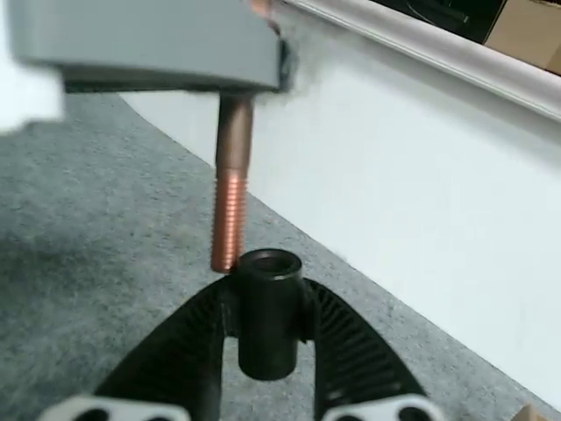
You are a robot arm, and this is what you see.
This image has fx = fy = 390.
Give me the width of the black sleeve at pixel (266,307), please. Report lengths in cm. Round it.
Answer:
2 cm
How long is the black sleeve at pixel (266,307) please? Report lengths in cm. Round it.
Answer:
4 cm
